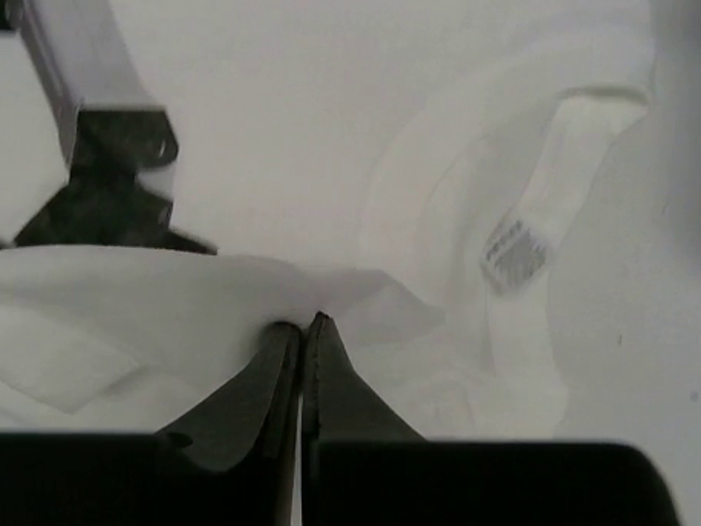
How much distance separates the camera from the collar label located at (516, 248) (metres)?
~0.277 metres

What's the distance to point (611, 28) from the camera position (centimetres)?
~27.2 centimetres

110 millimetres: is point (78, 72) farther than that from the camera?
yes

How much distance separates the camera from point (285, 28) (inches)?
~9.7 inches

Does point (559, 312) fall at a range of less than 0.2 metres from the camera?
no

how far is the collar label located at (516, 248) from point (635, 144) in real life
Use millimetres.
~75 millimetres

